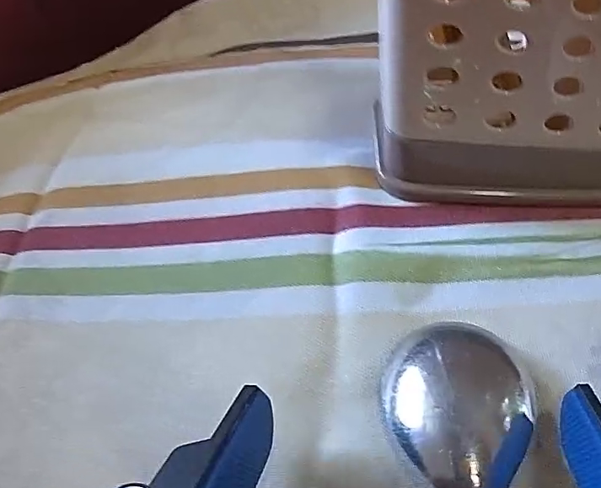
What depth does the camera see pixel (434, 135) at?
about 0.155m
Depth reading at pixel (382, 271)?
about 0.154m
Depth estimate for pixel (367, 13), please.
about 0.301m
